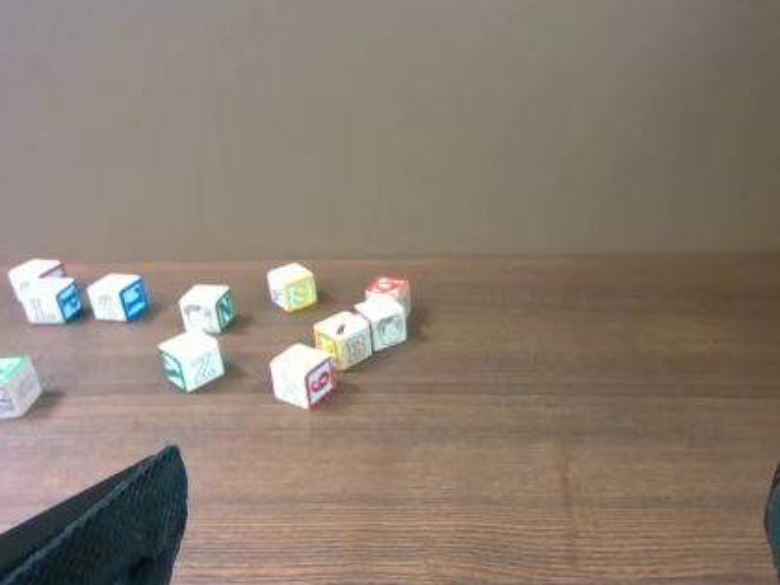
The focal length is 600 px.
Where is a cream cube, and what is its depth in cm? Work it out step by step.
Location: (192, 359)
Endpoints: (166, 372), (218, 346)
Apparent size = √((218 − 166)² + (372 − 346)²) = 58 px
Physical size ≈ 3.9 cm
Distance = focal length × physical size ÷ apparent size = 600 × 3.9 ÷ 58 = 40.3 cm
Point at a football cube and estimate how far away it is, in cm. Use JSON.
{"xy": [2, 387], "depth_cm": 39.3}
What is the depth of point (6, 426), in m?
0.394
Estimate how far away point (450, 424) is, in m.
0.395
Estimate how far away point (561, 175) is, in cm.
61.2
